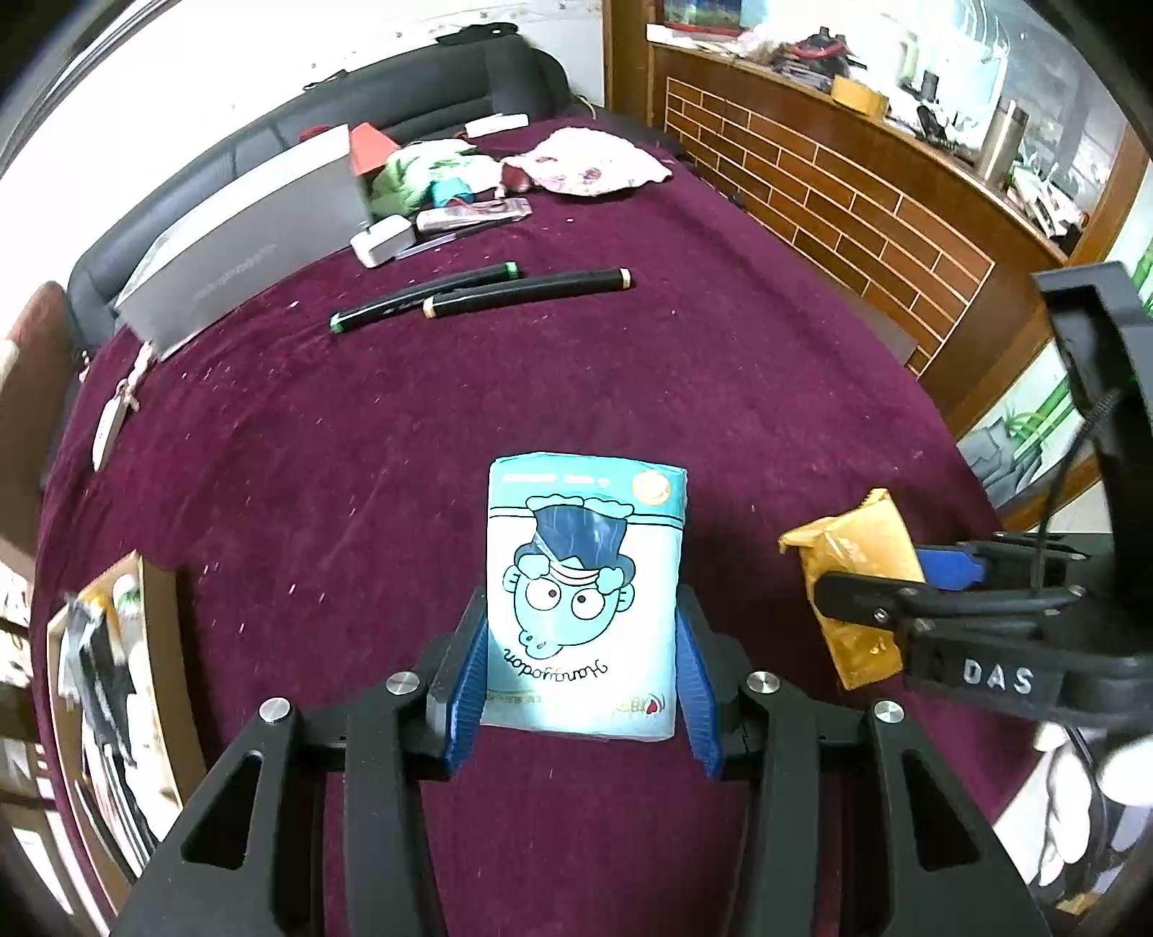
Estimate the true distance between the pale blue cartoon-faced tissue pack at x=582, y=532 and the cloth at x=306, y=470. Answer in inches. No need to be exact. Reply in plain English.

The cloth at x=306, y=470 lies at a distance from the pale blue cartoon-faced tissue pack at x=582, y=532 of about 9in.

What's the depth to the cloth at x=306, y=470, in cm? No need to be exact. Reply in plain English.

The depth of the cloth at x=306, y=470 is 24cm.

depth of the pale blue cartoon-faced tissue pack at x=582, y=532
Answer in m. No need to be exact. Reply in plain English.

The pale blue cartoon-faced tissue pack at x=582, y=532 has a depth from the camera of 0.11m.

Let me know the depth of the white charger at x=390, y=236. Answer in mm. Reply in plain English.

The camera sees the white charger at x=390, y=236 at a depth of 315mm.

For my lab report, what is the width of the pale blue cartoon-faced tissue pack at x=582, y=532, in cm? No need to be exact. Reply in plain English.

From the image, the width of the pale blue cartoon-faced tissue pack at x=582, y=532 is estimated at 5cm.

